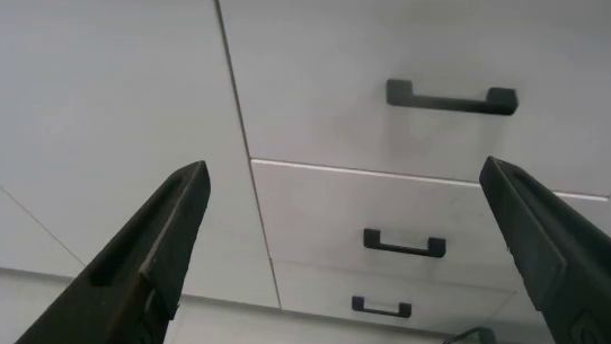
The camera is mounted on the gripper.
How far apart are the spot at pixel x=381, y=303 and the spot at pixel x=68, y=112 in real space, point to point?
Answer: My estimate is 53.4 cm.
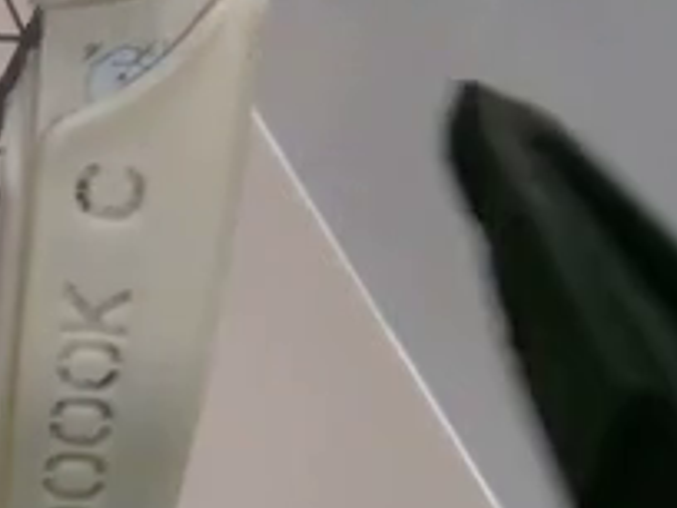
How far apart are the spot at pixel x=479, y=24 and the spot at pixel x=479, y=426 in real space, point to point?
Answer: My estimate is 22.2 cm.
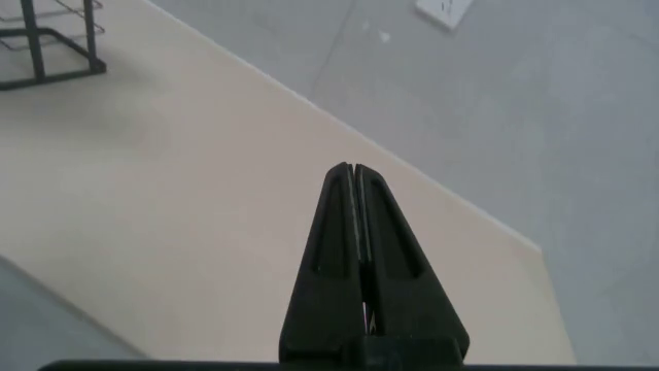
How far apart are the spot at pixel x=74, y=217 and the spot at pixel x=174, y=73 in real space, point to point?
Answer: My estimate is 30.2 cm.
